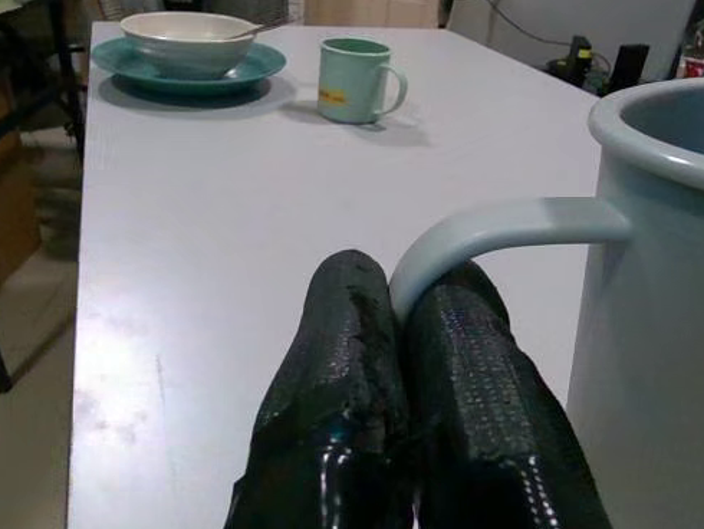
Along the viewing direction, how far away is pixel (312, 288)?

Estimated at 8.5 cm.

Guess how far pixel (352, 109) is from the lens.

Around 57.2 cm.

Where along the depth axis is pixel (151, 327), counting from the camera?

Roughly 30.3 cm.

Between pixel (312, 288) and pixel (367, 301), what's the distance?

Estimated: 1.1 cm.

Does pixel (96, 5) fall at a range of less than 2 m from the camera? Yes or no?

yes

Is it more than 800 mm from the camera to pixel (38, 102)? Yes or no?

yes

